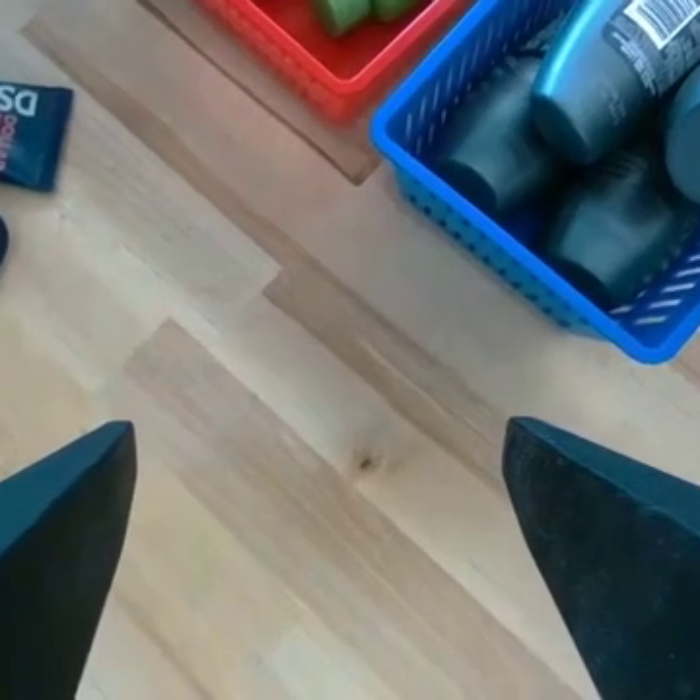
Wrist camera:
For a straight-on approach to the red basket at (298, 49), shift the end effector 0.4 centimeters left and 7.5 centimeters up.
To center on the blue basket at (648, 327), the arm must translate right.
